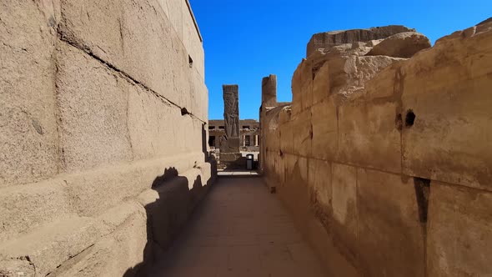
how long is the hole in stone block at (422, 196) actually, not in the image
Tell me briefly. At full length, the hole in stone block at (422, 196) measures close to 0.33 m.
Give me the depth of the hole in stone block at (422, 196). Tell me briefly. Looking through the camera, the hole in stone block at (422, 196) is about 2.21 m away.
